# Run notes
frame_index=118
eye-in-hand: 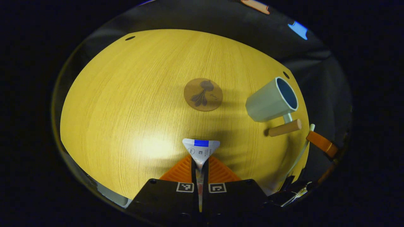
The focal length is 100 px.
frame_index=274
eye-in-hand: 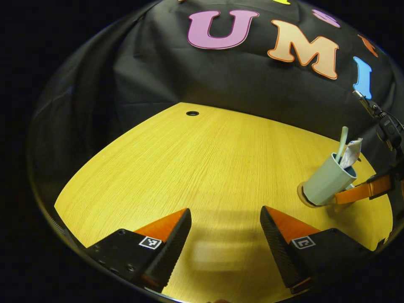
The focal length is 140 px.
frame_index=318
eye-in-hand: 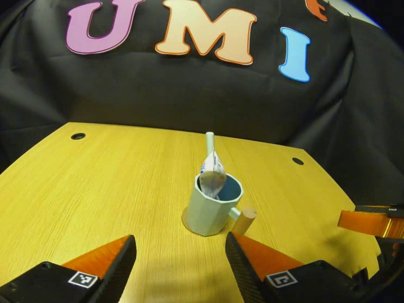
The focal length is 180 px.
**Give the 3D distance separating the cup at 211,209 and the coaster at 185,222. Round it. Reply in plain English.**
They're about 0.08 metres apart.

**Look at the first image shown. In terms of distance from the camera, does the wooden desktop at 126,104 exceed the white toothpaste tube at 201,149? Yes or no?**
Yes

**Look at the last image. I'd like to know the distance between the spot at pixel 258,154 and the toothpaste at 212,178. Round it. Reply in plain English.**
Close to 0.44 metres.

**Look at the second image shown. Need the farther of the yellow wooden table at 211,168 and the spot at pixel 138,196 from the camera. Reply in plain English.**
I'd go with the yellow wooden table at 211,168.

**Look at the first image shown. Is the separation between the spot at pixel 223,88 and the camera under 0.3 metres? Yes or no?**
Yes

